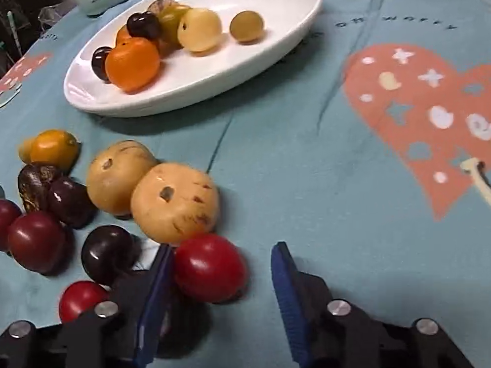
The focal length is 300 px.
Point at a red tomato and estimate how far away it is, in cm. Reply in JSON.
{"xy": [211, 268], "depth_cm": 11.9}
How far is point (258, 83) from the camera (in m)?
0.21
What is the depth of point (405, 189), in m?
0.13
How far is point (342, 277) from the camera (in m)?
0.12
